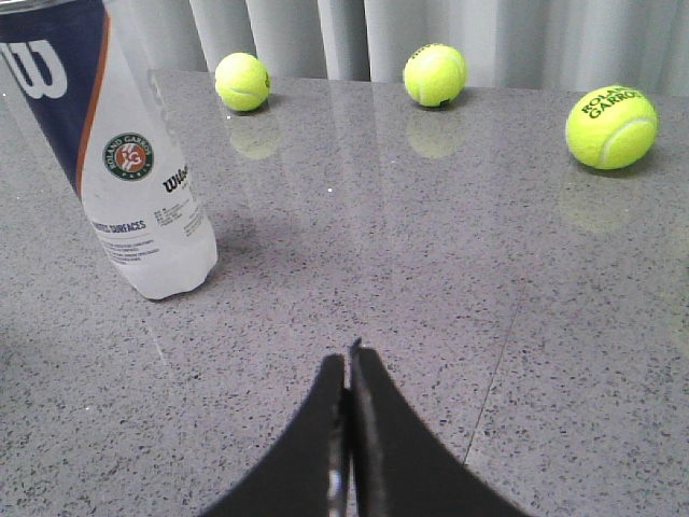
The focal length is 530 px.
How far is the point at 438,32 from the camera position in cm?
65.1

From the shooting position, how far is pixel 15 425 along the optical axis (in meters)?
0.313

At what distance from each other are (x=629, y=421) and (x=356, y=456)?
230 millimetres

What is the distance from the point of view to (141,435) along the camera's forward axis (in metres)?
0.297

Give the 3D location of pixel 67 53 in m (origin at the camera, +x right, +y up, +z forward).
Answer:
(-0.138, 0.097, 0.269)

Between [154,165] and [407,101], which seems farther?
[407,101]

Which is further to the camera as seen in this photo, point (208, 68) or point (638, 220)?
point (208, 68)

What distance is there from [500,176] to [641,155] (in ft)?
0.360

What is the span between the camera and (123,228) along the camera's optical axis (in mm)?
339

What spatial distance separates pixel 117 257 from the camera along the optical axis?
353mm

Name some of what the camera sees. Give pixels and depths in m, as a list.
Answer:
- can [123,182]: 0.321 m

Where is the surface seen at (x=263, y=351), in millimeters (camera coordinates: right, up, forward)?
(-49, -67, 335)

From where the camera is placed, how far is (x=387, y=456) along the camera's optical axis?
0.074 metres

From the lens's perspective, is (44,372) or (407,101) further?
(407,101)

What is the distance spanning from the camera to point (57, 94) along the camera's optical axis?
280 millimetres

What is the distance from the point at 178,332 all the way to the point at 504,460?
0.718ft

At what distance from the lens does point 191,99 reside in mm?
719

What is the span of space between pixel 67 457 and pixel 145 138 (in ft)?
0.602
